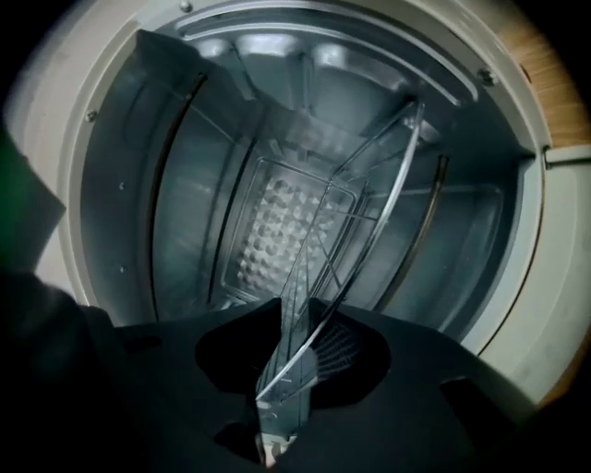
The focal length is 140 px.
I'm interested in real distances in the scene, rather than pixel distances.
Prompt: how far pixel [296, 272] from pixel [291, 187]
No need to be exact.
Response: Best guess: 6 in.

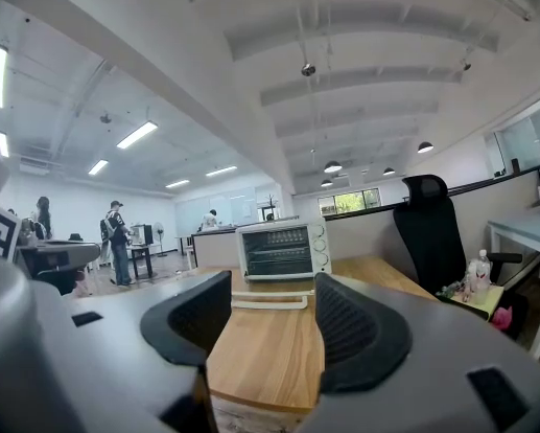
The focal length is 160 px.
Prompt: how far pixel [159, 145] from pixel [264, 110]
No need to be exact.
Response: Best guess: 127 in.

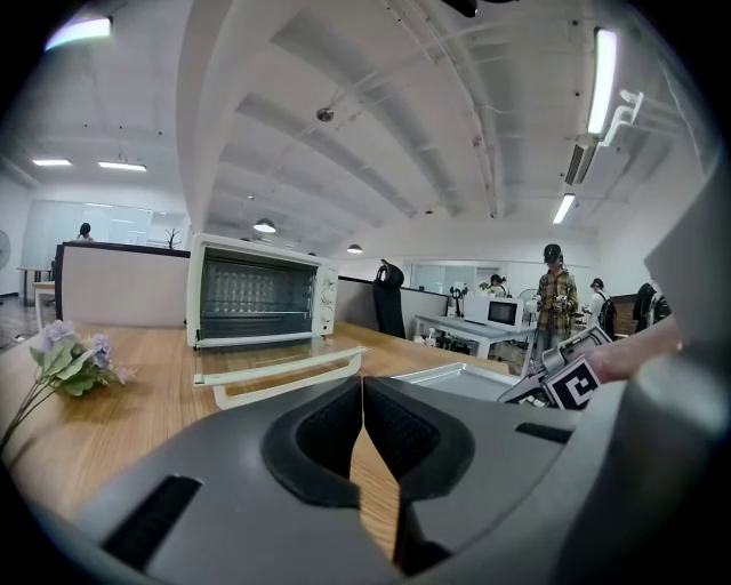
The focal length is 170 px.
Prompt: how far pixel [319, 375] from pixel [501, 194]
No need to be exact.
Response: Best guess: 186 in.

